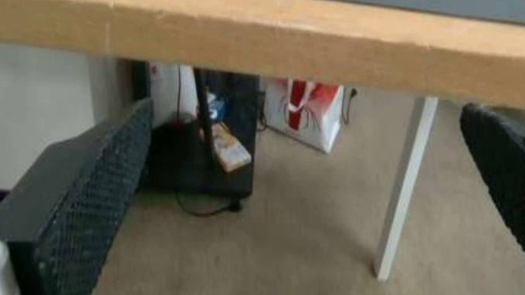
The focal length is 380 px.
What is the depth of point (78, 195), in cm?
7.4
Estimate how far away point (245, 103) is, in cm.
144.8
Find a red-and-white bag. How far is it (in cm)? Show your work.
Pixel: (307, 112)
Endpoints: (262, 109), (343, 121)
Size in the image = √((343 − 262)² + (121 − 109)²) = 82 px
Actual size ≈ 32.9 cm
Distance = focal length × actual size ÷ size in the image = 380 × 32.9 ÷ 82 = 152.5 cm
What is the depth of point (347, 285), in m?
1.009
